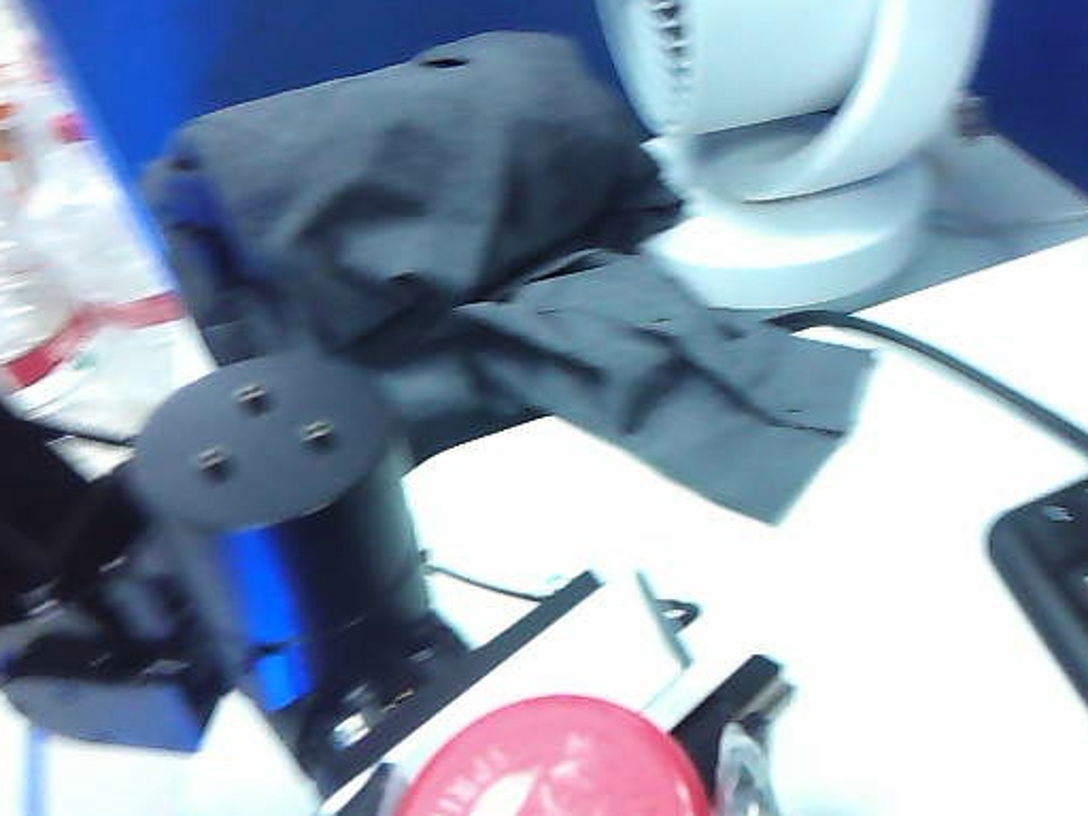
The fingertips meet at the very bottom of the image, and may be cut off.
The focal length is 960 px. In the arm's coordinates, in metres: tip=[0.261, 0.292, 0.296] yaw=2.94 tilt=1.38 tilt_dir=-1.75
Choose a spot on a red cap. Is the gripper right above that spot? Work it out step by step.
Red cap: at (551, 797)
Where the gripper would land: (561, 777)
Offset right in the image ≈ 0.000 m
Offset up in the image ≈ -0.003 m
Image right, in the arm's axes = (cos(yaw), sin(yaw)) = (cos(2.94), sin(2.94)) = (-0.980, 0.200)
Image up, in the arm's axes = (-sin(yaw), cos(yaw)) = (-0.200, -0.980)
Move = offset right × image right + offset up × image up = 0.000 × (-0.980, 0.200) + (-0.003) × (-0.200, -0.980) = (0.001, 0.003) m
Target = tip + move = (0.261, 0.292) + (0.001, 0.003) = (0.262, 0.295) m
Length of the move = √(0.001² + 0.003²) = 0.003 m
Lined up (within 0.02 m)? 0.003 < 0.02, so yes
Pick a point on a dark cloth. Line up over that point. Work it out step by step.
Dark cloth: at (430, 192)
Where the gripper would land: (561, 777)
Offset right in the image ≈ -0.117 m
Offset up in the image ≈ 0.352 m
Image right, in the arm's axes = (cos(yaw), sin(yaw)) = (cos(2.94), sin(2.94)) = (-0.980, 0.200)
Image up, in the arm's axes = (-sin(yaw), cos(yaw)) = (-0.200, -0.980)
Move = offset right × image right + offset up × image up = -0.117 × (-0.980, 0.200) + 0.352 × (-0.200, -0.980) = (0.044, -0.368) m
Target = tip + move = (0.261, 0.292) + (0.044, -0.368) = (0.305, -0.076) m
Length of the move = √(0.044² + (-0.368)²) = 0.371 m
Lined up to begin with (within 0.02 m)? 0.371 ≥ 0.02, so no
